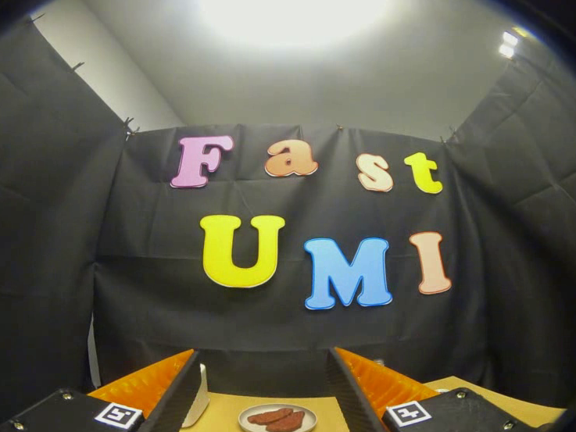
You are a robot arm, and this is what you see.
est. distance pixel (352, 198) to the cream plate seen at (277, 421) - 95.6 cm
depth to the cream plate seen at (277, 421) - 42.5 cm
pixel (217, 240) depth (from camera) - 91.4 cm
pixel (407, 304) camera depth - 83.3 cm
